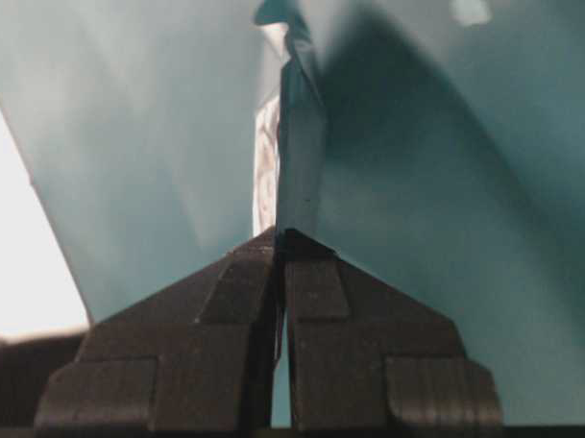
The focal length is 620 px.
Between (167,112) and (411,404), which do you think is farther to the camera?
(167,112)

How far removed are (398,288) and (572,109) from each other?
103 millimetres

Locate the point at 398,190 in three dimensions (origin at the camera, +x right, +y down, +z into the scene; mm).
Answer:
(47, -13, 276)

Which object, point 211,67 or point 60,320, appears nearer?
point 211,67

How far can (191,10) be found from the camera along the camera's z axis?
13.15 inches

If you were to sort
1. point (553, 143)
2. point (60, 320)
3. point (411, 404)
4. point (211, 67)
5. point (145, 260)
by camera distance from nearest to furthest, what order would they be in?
1. point (411, 404)
2. point (553, 143)
3. point (211, 67)
4. point (145, 260)
5. point (60, 320)

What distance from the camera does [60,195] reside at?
0.415 metres

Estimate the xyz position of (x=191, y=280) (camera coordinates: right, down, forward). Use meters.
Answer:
(-0.018, 0.011, 0.112)

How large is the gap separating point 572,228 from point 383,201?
0.079 meters

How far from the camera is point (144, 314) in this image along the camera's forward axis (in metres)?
0.095

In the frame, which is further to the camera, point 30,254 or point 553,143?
point 30,254

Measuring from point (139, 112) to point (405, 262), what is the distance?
0.603ft

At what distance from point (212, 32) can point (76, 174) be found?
142 mm

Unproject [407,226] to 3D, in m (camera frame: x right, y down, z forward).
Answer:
(0.051, 0.003, 0.274)

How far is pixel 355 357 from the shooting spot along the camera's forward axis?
0.081 meters

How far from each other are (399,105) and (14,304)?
1.080ft

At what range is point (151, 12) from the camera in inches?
13.81

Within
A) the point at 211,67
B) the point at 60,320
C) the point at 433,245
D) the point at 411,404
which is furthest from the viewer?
the point at 60,320

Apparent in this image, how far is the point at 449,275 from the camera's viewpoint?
0.266 metres

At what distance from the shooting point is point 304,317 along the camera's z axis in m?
0.096

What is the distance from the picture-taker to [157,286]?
37.0 cm

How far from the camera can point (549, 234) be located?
241 mm

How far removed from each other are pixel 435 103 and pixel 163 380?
0.693 feet
